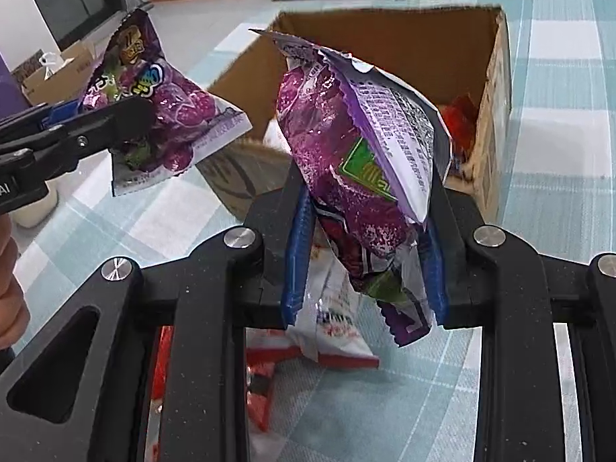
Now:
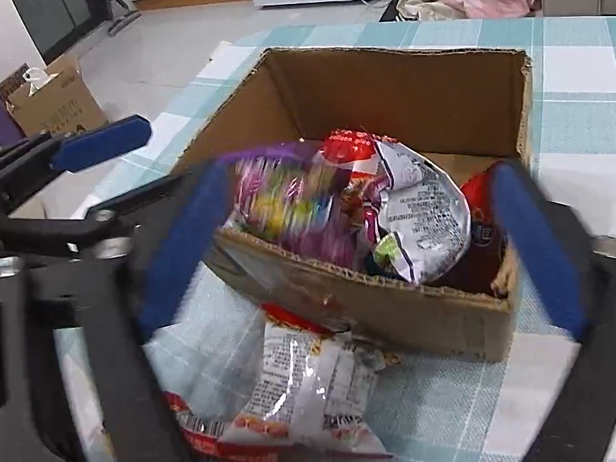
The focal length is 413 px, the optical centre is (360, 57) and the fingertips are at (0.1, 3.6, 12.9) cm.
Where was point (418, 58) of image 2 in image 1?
[410, 14]
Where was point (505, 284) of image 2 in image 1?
[472, 170]
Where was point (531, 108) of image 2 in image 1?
[510, 60]
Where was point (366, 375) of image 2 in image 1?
[356, 280]
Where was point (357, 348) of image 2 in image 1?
[346, 256]
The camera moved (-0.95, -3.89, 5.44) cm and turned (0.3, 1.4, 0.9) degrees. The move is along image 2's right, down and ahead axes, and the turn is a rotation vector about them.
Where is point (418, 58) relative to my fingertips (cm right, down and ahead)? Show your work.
Match in image 1: (410, 14)
Lens distortion: small
With the camera's turn undone = (410, 14) rotated by (-0.3, -1.4, -0.9) degrees = (399, 16)
Shift in y = 16 - 58 = -42 px
Pixels from centre = 16 - 57 = -41 px
Depth = (focal length * move down - pixels from centre * move ahead) / shift = (413 * (-3.89) - (-41) * 5.44) / (-42) = (-1606.57 - (-223.04)) / (-42) = -1383.53 / (-42) = 32.9 cm
Right of the camera = (x - centre x) * depth / focal length = (418 - 360) * 32.9 / 413 = 4.6 cm
Down from the camera = (y - centre y) * depth / focal length = (58 - 57) * 32.9 / 413 = 0.1 cm
Offset = (right, down, depth) - fingertips = (4.6, 0.1, 32.9) - (0.1, 3.6, 12.9) = (4.5, -3.5, 20.0) cm
Between the fingers? no
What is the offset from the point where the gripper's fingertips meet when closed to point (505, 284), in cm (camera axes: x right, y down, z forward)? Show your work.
Match in image 1: (472, 170)
Lens distortion: too large to triangulate
Depth by eye ~ 15.3 cm
Right of the camera ~ 6.4 cm
Down from the camera ~ 9.9 cm
Offset = (right, down, depth) - fingertips = (6.4, 9.9, 15.3) - (0.1, 3.6, 12.9) = (6.3, 6.3, 2.4) cm
Between the fingers? no
